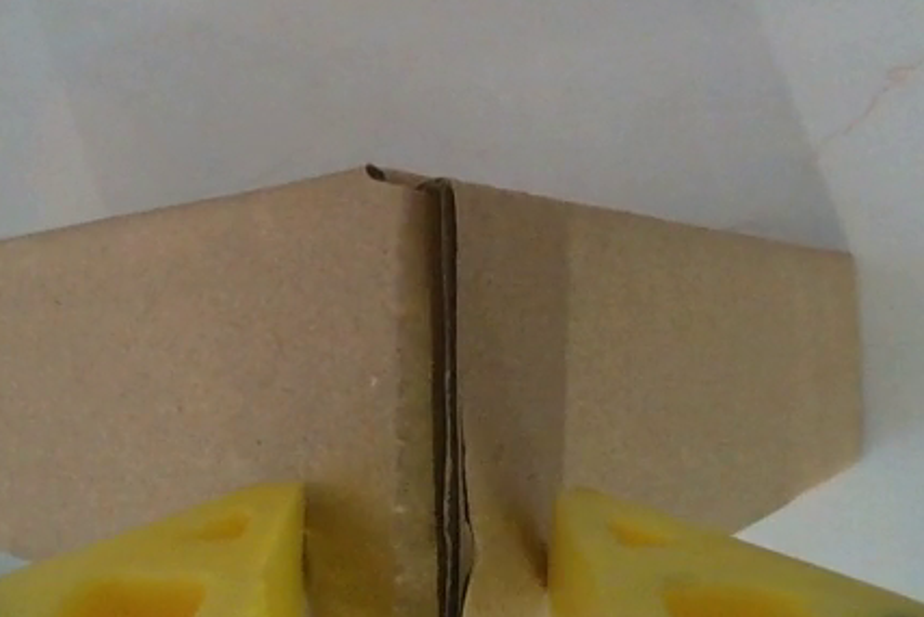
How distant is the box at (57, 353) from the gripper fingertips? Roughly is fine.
7 centimetres
